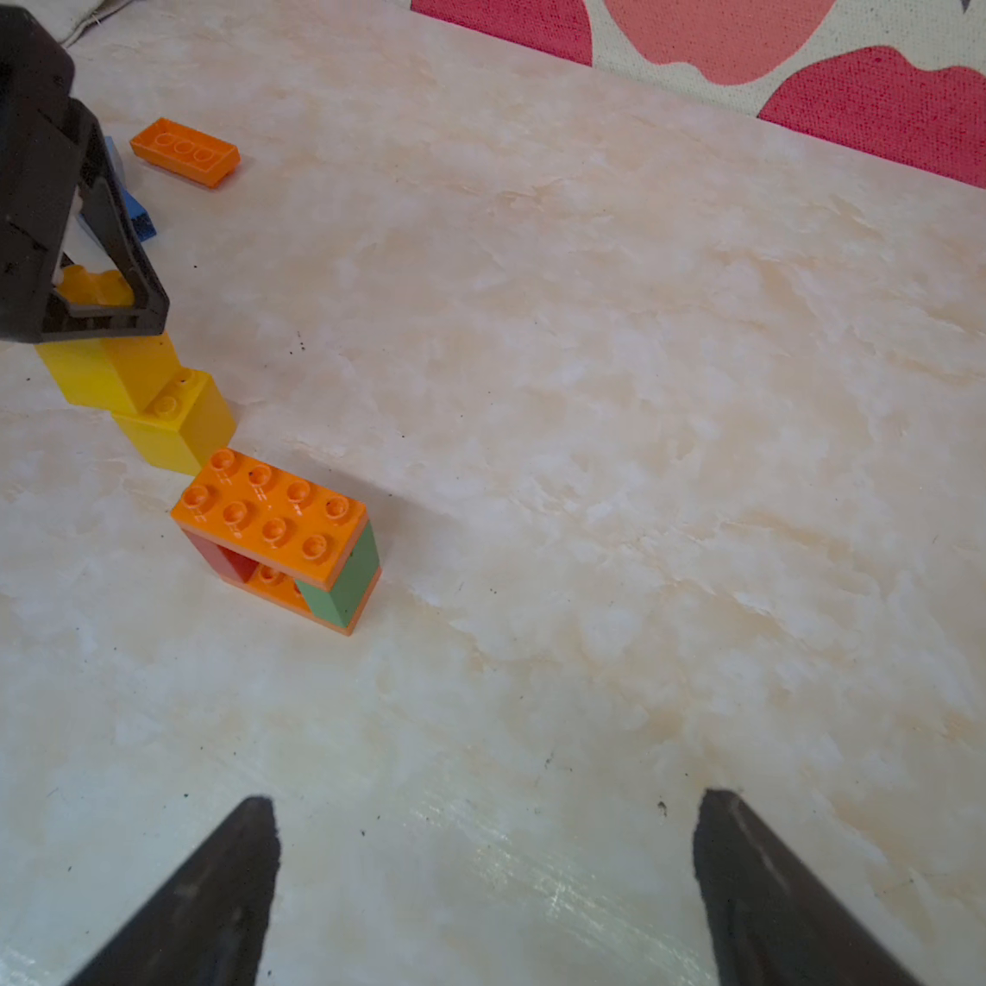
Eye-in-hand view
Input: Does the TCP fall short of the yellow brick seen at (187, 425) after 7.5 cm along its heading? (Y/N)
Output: Y
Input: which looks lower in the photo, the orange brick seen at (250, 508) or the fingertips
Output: In the photo, the fingertips appear lower than the orange brick seen at (250, 508).
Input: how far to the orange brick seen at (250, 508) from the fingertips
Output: Around 15.2 cm, I'd say.
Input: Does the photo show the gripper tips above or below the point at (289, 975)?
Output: The gripper tips appear above the point at (289, 975) in the photo.
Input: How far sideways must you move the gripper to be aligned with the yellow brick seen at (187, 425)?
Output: Looks like 13.1 cm to the left.
